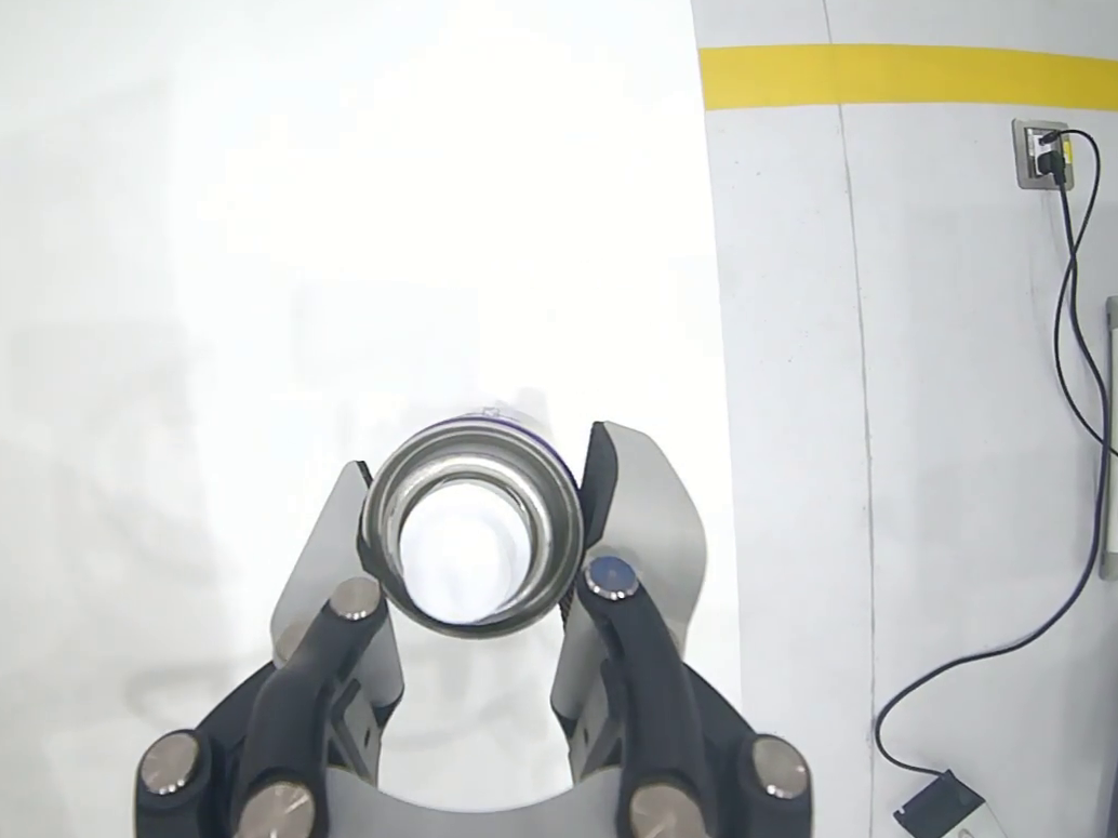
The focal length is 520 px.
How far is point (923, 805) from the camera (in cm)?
80.0
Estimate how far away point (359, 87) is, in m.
0.181
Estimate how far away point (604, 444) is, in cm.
11.4
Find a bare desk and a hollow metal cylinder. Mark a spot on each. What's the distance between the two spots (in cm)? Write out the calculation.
Bare desk: at (253, 142), depth ≈ 18.2 cm
Hollow metal cylinder: at (443, 461), depth ≈ 10.0 cm
Offset across the image ≈ 13.4 cm
Depth offset = 18.2 - 10.0 = 8.2 cm
Straight-line distance = √(offset across the image² + depth offset²) = √(13.4² + 8.2²) = 15.7 cm
